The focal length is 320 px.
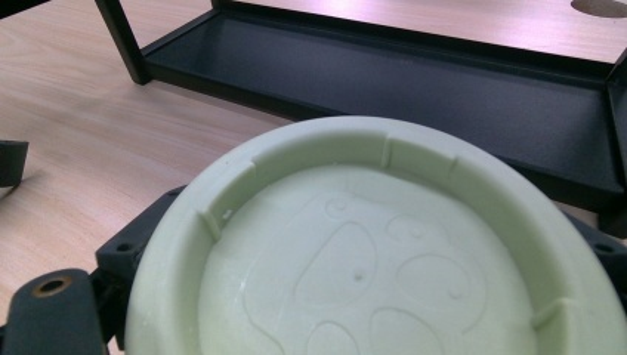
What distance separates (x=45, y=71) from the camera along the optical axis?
256 millimetres

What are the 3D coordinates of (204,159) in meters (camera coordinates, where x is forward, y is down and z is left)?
(0.181, -0.010, 0.061)

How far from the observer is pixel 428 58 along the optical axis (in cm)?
21.2

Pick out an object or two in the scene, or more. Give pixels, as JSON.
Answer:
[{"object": "pale green round dish", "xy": [370, 244]}]

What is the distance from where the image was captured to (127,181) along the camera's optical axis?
172 mm

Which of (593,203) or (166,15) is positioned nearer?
(593,203)

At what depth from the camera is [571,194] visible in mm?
142

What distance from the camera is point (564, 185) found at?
0.140m

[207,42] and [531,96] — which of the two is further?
[207,42]

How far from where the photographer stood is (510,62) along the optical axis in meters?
0.201

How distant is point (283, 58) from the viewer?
0.723 ft

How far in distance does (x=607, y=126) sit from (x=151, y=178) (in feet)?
0.780

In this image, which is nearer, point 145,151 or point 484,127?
point 484,127

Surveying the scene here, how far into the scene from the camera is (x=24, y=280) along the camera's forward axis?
13.5 cm

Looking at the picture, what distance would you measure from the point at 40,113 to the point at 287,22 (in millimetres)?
187

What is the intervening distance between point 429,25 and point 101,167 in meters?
0.279

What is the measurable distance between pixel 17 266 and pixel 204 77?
0.448ft

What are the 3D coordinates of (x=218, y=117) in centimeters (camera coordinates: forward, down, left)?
(20.5, -3.8, 6.0)
